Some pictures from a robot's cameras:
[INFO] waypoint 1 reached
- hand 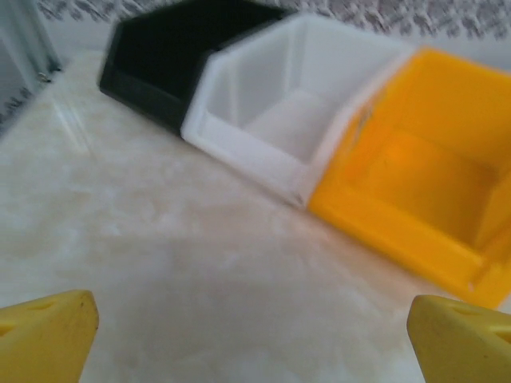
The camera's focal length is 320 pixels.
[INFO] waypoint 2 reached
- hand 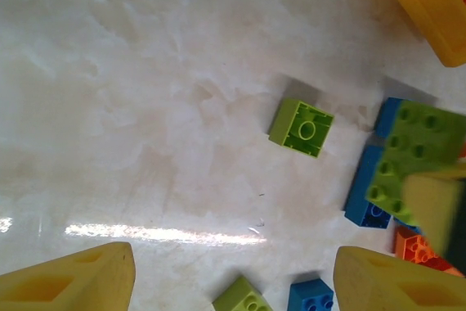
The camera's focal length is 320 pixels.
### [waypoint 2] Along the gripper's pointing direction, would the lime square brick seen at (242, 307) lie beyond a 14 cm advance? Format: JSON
{"estimate": false}

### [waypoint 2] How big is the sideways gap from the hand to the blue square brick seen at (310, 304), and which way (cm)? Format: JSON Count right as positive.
{"right_cm": 6.1}

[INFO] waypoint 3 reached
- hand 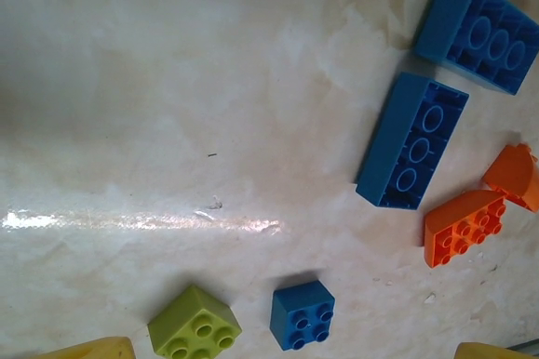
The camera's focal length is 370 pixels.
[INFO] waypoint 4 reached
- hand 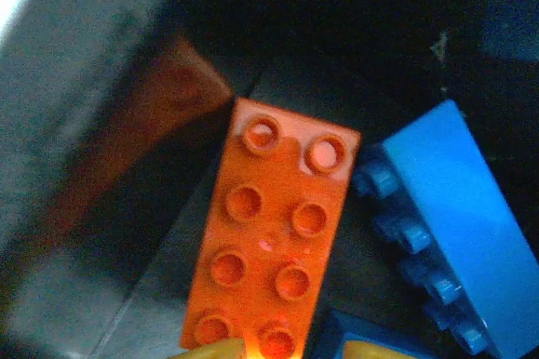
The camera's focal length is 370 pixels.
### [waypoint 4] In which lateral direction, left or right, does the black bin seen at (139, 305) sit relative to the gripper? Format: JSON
{"estimate": "left"}

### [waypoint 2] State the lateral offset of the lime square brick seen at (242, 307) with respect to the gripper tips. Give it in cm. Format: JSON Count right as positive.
{"right_cm": 0.6}

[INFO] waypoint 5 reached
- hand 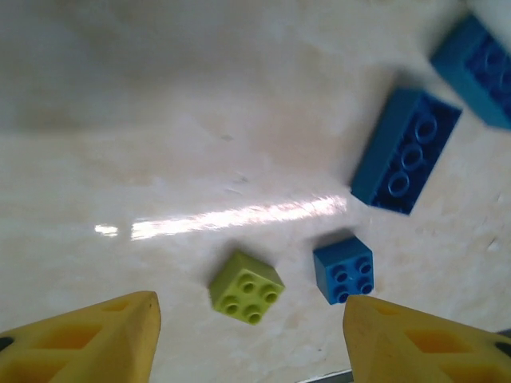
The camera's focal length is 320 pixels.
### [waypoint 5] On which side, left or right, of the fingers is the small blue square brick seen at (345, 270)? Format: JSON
{"estimate": "right"}

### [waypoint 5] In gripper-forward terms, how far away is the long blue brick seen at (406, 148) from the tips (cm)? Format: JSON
{"estimate_cm": 9.0}

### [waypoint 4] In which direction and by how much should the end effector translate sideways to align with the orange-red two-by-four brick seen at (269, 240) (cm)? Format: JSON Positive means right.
{"right_cm": -0.6}

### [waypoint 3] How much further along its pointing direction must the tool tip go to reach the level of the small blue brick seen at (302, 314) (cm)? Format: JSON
{"estimate_cm": 9.4}

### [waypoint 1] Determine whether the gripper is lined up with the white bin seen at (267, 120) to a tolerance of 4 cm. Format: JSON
{"estimate": true}

